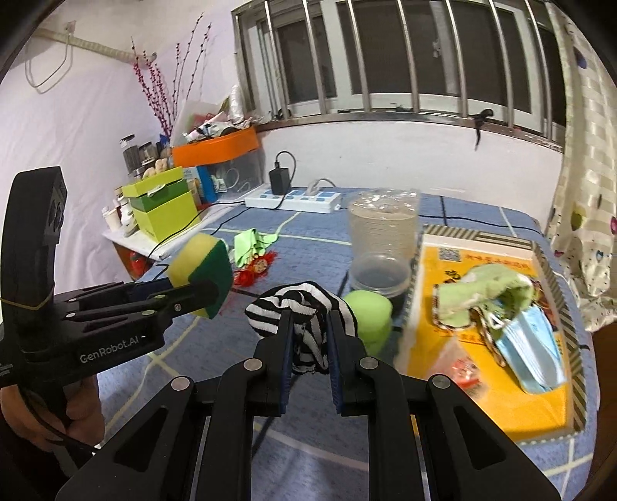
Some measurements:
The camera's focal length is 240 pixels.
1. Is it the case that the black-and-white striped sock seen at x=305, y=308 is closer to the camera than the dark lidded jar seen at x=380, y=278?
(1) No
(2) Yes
2
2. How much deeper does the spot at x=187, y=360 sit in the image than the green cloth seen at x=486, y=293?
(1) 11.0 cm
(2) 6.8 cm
2
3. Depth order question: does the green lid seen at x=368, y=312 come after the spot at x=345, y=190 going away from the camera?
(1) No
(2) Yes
1
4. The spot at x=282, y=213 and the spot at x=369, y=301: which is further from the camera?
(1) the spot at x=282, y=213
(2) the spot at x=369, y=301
1
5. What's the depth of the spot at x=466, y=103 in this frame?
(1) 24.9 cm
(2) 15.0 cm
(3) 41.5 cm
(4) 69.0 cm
3
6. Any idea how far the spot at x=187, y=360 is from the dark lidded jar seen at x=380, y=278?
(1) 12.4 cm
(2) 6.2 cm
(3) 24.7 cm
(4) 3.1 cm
3
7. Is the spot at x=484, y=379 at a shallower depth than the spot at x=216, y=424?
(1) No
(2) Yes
1
